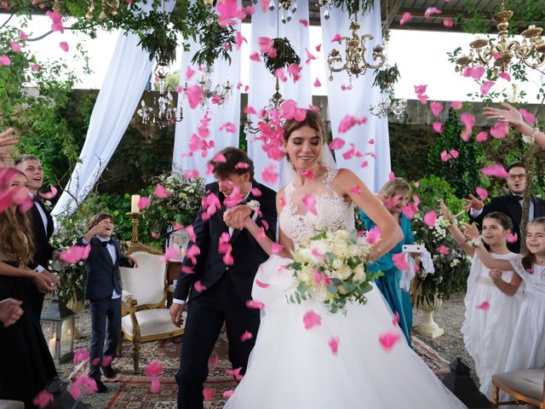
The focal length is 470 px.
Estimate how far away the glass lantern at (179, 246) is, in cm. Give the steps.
Opposite edges: (181, 229), (175, 260)
Physical span ≈ 36.1 cm
Span in the image = √((181 − 175)² + (260 − 229)²) = 32 px
Distance = focal length × physical span ÷ span in the image = 470 × 36.1 ÷ 32 = 530.2 cm
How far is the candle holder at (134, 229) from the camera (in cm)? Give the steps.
Opposite edges: (131, 211), (135, 245)
Physical span ≈ 34.8 cm
Span in the image = √((135 − 131)² + (245 − 211)²) = 34 px
Distance = focal length × physical span ÷ span in the image = 470 × 34.8 ÷ 34 = 481.1 cm
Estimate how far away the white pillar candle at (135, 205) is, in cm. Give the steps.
Opposite edges: (135, 194), (135, 213)
Physical span ≈ 19.2 cm
Span in the image = 213 − 194 = 19 px
Distance = focal length × physical span ÷ span in the image = 470 × 19.2 ÷ 19 = 474.9 cm
